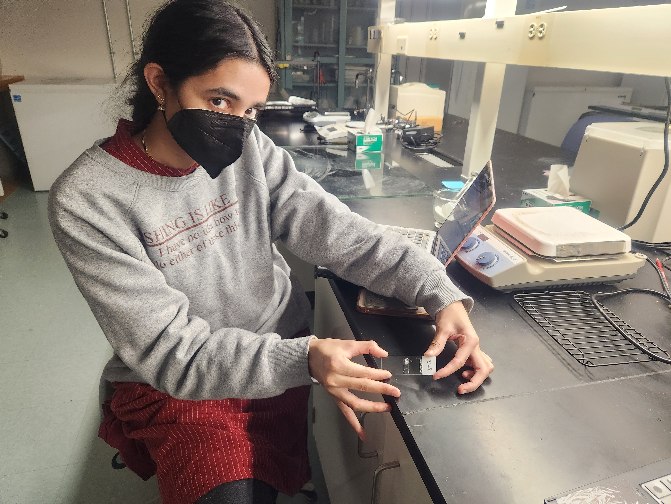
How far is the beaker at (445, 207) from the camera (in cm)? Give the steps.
Edges: (443, 188), (439, 227)
Real size ≈ 10.2 cm
Size in pixels = √((443 − 439)² + (227 − 188)²) = 39 px
Focal length ≈ 450 px
Depth = focal length × real size / size in pixels = 450 × 10.2 / 39 = 117.7 cm
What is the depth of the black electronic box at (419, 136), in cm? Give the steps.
Edges: (400, 135), (434, 135)
Real size ≈ 16.3 cm
Size in pixels = 434 − 400 = 34 px
Depth = focal length × real size / size in pixels = 450 × 16.3 / 34 = 215.7 cm
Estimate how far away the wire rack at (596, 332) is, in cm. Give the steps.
Edges: (514, 296), (669, 357)
Real size ≈ 27.5 cm
Size in pixels = √((669 − 514)² + (357 − 296)²) = 167 px
Depth = focal length × real size / size in pixels = 450 × 27.5 / 167 = 74.1 cm
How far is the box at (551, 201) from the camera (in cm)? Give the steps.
Edges: (521, 196), (591, 202)
Real size ≈ 18.6 cm
Size in pixels = √((591 − 521)² + (202 − 196)²) = 70 px
Depth = focal length × real size / size in pixels = 450 × 18.6 / 70 = 119.6 cm
